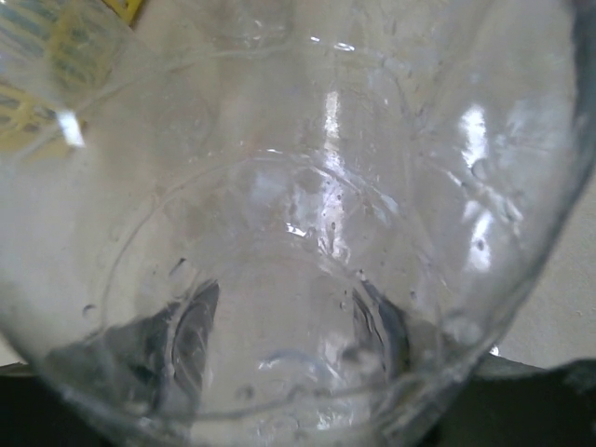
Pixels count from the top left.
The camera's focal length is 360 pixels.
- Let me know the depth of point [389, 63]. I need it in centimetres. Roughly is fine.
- 28 cm
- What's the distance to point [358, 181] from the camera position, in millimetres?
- 279 mm
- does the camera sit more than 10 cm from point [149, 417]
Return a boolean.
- false
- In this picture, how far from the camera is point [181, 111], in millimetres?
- 320 mm
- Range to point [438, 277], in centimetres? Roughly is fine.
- 27 cm
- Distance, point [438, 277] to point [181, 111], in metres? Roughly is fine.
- 0.26 m
